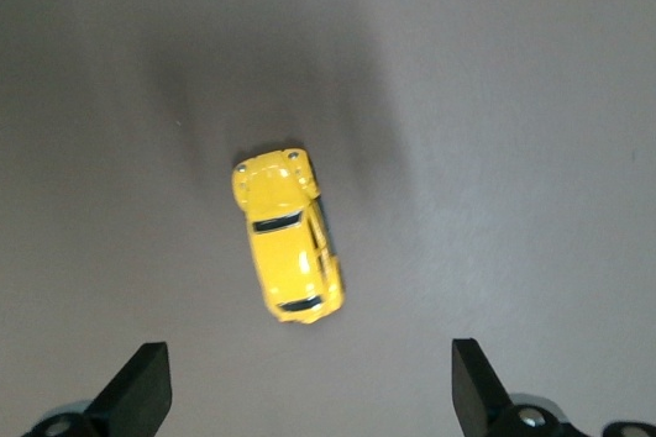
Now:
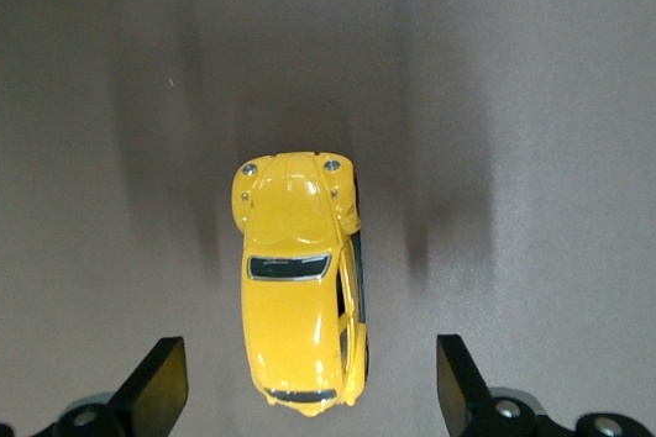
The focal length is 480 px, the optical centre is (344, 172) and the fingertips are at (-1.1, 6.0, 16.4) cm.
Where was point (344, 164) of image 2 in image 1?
[300, 153]
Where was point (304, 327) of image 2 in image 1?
[294, 258]
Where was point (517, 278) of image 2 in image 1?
[429, 207]
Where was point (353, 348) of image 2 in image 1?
[330, 269]
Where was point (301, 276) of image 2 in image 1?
[286, 225]
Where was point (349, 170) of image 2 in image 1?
[304, 156]
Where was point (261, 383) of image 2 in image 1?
[270, 301]
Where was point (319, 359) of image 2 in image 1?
[308, 282]
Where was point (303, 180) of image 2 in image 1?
[277, 169]
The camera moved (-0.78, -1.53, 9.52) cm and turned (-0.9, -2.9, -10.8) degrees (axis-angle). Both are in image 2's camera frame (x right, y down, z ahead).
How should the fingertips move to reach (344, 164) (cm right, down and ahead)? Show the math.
Same point in image 1: (300, 153)
Lens distortion: small
With the camera's turn undone = (300, 153) rotated by (0.9, 2.9, 10.8) degrees = (329, 140)
Shift in y = 140 - 164 = -24 px
Pixels from centre = 140 - 172 = -32 px
Depth = (focal length × move down - pixels from centre × move ahead) / shift = (480 × (-1.53) - (-32) × 9.52) / (-24) = (-734.4 - (-304.64)) / (-24) = -429.76 / (-24) = 17.9 cm
Right of the camera = (x - centre x) × depth / focal length = (344 - 344) × 17.9 / 480 = 0.0 cm
Down from the camera = (y - centre y) × depth / focal length = (164 - 172) × 17.9 / 480 = -0.3 cm
Offset = (right, down, depth) - fingertips = (0.0, -0.3, 17.9) - (-1.1, 6.0, 16.4) = (1.1, -6.3, 1.5) cm
If I closed now, would that point be between the fingertips? no
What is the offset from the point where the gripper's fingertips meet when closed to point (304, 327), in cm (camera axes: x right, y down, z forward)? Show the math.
Same point in image 1: (294, 258)
Lens distortion: small
With the camera's turn undone = (294, 258) rotated by (0.9, 2.9, 10.8) degrees = (304, 241)
Shift in y = 241 - 327 = -86 px
Pixels from centre = 241 - 172 = 69 px
Depth = (focal length × move down - pixels from centre × move ahead) / shift = (480 × (-1.53) - 69 × 9.52) / (-86) = (-734.4 - 656.88) / (-86) = -1391.28 / (-86) = 16.2 cm
Right of the camera = (x - centre x) × depth / focal length = (304 - 344) × 16.2 / 480 = -1.4 cm
Down from the camera = (y - centre y) × depth / focal length = (327 - 172) × 16.2 / 480 = 5.2 cm
Offset = (right, down, depth) - fingertips = (-1.4, 5.2, 16.2) - (-1.1, 6.0, 16.4) = (-0.3, -0.8, -0.2) cm
If I closed now, would that point be between the fingertips? yes
